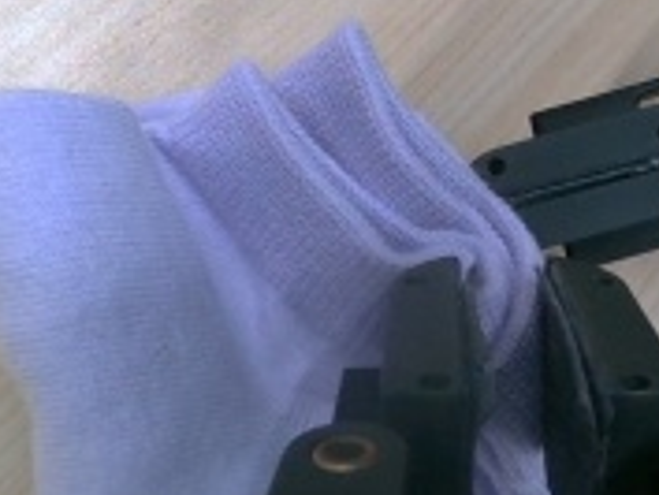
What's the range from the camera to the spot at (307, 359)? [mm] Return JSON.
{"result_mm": 109}
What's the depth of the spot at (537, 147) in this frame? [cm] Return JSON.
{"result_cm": 13.3}
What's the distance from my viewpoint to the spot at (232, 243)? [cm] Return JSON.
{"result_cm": 10.3}
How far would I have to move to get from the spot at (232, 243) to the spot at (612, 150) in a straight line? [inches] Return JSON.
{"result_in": 2.6}
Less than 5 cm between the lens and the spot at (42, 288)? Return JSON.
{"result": false}
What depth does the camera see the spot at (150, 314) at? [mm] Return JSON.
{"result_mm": 108}
